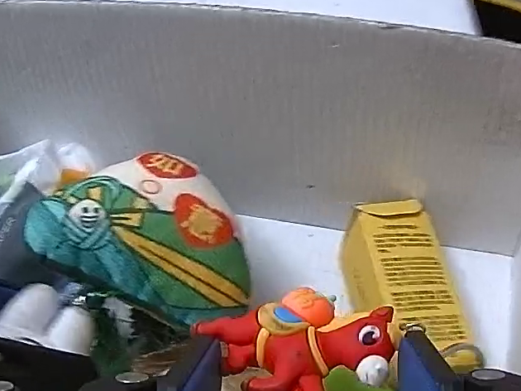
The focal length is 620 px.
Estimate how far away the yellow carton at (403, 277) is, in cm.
24.2
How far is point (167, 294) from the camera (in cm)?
19.7
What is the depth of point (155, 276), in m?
0.197
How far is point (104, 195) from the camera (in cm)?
19.9
